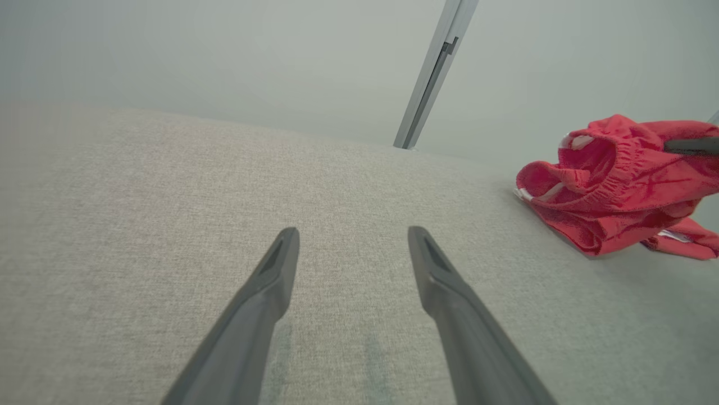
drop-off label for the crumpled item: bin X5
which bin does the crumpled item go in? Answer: It goes in bin X5.
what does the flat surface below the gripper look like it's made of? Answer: It looks like woven fabric.
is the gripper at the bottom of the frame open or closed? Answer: It's open, with a clear gap between the two fingers.
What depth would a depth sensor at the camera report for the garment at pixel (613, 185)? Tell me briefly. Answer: It's roughly 0.245m from the lens.
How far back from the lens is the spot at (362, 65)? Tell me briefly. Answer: About 0.564m from the camera.
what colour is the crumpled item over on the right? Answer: It's a pinkish red.
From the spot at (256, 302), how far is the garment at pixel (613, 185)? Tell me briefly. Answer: About 0.313m, straight-line.
